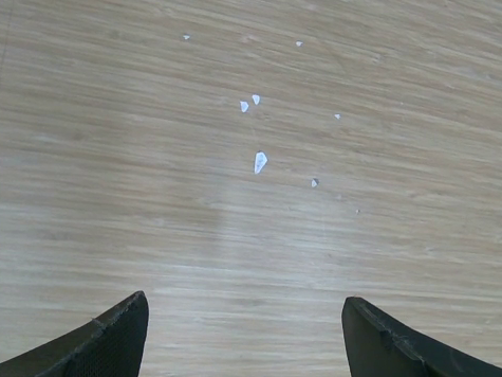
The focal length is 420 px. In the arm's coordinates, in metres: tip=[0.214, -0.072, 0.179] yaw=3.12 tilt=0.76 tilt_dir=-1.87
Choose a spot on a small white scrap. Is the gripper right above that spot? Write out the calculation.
Small white scrap: at (260, 159)
Going straight down, the gripper lands at: (193, 242)
Gap right in the image ≈ 0.051 m
Gap up in the image ≈ 0.061 m
Image right, in the arm's axes = (cos(yaw), sin(yaw)) = (cos(3.12), sin(3.12)) = (-1.000, 0.022)
Image up, in the arm's axes = (-sin(yaw), cos(yaw)) = (-0.022, -1.000)
Move = gap right × image right + gap up × image up = 0.051 × (-1.000, 0.022) + 0.061 × (-0.022, -1.000) = (-0.052, -0.060) m
New position = tip + move = (0.214, -0.072) + (-0.052, -0.060) = (0.162, -0.132) m
Length of the move = √((-0.052)² + (-0.060)²) = 0.079 m
Lined up (within 0.02 m)? 0.079 ≥ 0.02, so no
